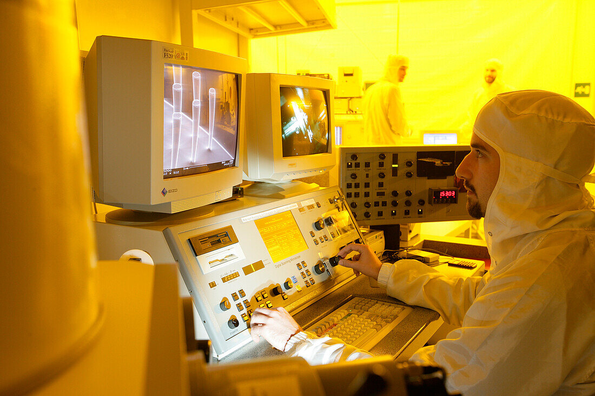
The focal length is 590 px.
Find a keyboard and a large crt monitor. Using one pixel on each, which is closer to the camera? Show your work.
Keyboard: pixel (361, 321), depth: about 168.1 cm
Large crt monitor: pixel (164, 123), depth: about 149.5 cm
Depths: 149.5 < 168.1
Answer: large crt monitor
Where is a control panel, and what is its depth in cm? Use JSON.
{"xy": [262, 260], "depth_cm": 168.3}
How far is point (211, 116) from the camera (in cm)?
164.7
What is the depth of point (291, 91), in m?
2.042
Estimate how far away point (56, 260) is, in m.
0.617
